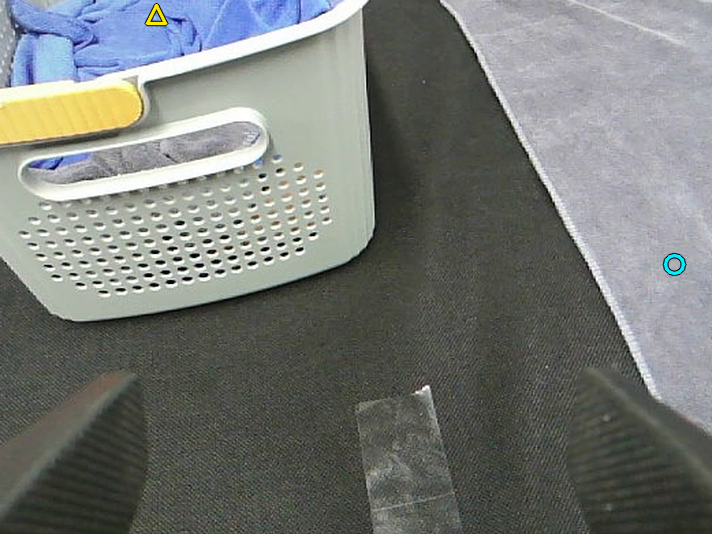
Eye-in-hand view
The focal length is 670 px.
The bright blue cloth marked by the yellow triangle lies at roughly 55 cm from the camera.
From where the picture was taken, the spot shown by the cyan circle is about 44 cm away.
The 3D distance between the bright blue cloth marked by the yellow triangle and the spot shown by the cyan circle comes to 44 cm.
